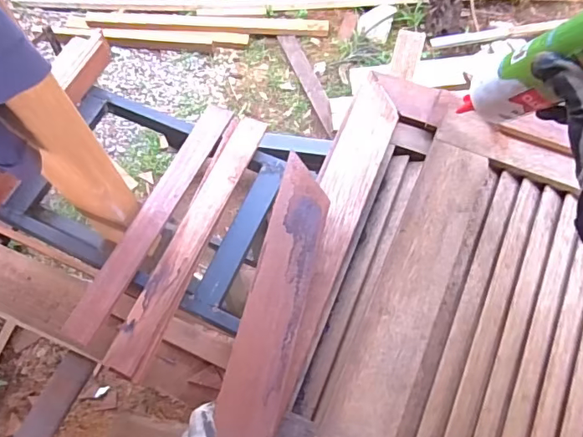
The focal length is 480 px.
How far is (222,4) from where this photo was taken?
2.637 metres

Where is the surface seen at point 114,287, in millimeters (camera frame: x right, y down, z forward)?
(-360, 139, 957)

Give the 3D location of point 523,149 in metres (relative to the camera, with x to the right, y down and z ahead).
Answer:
(0.285, -0.086, 0.621)

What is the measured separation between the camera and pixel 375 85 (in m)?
0.716

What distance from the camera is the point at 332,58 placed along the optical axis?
8.497ft

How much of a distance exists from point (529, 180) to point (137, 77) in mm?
2336

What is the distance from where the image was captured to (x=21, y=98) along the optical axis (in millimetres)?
640

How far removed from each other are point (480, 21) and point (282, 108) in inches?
42.65

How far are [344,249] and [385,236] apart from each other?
0.223 ft

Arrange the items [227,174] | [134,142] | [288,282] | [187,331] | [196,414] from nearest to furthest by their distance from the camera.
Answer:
[196,414], [288,282], [227,174], [187,331], [134,142]

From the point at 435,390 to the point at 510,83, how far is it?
32.1 centimetres

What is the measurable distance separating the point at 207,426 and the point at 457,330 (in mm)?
285

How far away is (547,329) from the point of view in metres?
0.544

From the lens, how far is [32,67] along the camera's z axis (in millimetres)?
539

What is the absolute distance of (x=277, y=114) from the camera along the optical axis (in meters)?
2.466

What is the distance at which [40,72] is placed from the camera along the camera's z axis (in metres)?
0.551

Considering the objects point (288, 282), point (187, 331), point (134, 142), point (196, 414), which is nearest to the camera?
point (196, 414)

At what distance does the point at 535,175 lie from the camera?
606 mm

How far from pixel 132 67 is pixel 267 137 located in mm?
1188

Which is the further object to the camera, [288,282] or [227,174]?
[227,174]

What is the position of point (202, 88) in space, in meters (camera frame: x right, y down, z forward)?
(-0.479, -0.691, 2.544)

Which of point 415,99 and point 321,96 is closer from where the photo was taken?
point 415,99

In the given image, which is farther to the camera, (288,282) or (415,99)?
(415,99)
